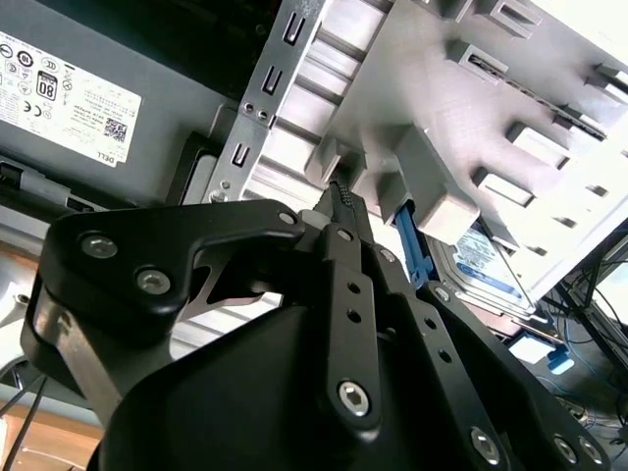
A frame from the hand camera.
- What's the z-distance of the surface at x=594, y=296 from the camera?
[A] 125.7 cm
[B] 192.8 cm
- A
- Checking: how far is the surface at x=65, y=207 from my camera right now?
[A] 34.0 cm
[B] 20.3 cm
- B
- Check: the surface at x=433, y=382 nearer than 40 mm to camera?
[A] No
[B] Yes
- A
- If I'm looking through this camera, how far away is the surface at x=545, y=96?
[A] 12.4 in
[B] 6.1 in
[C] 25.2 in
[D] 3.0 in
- A
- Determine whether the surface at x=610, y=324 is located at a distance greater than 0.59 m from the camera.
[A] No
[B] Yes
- B
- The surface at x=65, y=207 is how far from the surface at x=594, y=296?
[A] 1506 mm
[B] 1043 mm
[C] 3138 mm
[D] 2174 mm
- A
